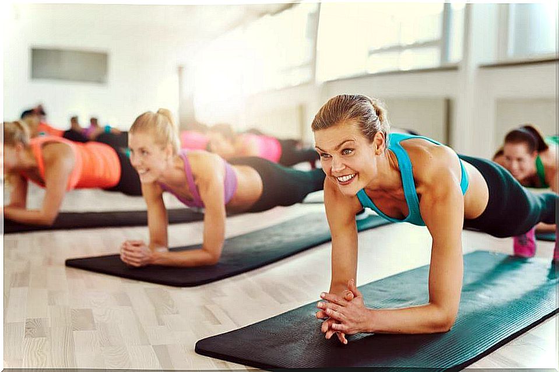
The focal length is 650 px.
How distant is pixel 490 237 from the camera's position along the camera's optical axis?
3.60 m

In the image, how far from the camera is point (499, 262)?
2871 millimetres

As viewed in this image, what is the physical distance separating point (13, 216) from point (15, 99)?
120 inches

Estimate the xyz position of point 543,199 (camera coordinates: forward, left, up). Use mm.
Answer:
(2709, -1093, -57)

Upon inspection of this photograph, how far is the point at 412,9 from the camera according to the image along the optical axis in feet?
18.2

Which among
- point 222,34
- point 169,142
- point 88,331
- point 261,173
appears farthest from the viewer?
point 222,34

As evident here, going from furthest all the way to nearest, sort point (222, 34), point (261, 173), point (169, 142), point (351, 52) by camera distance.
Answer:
point (222, 34), point (351, 52), point (261, 173), point (169, 142)

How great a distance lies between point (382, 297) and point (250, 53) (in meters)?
4.21

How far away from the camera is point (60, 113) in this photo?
637cm

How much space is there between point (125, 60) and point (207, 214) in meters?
4.28

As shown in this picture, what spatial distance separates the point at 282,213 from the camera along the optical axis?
4.47m

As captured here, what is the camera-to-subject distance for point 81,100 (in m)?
6.43

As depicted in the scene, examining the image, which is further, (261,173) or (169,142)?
(261,173)

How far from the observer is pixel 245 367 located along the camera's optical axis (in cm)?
166

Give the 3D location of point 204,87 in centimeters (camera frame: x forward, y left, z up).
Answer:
(621, 71, 94)

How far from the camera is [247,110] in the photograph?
614 cm

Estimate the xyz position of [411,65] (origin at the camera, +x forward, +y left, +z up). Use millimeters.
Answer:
(5508, -1109, 1018)

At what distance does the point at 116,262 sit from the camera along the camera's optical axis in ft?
9.15

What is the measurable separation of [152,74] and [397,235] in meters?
3.61

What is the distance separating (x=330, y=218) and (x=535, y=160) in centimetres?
176

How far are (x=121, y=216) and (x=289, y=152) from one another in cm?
163

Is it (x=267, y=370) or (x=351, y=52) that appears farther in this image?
(x=351, y=52)

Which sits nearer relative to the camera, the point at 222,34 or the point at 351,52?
the point at 351,52
